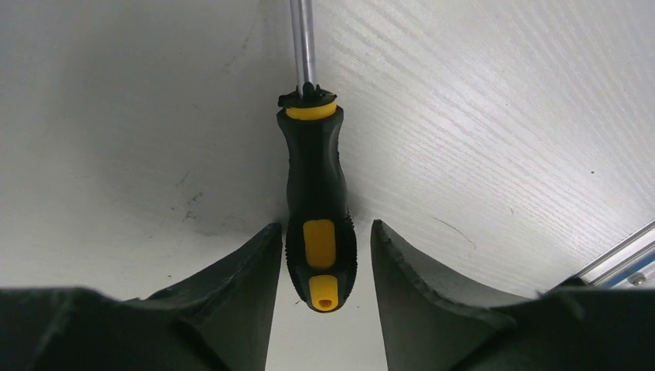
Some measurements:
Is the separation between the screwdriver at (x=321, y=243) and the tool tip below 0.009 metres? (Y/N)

N.

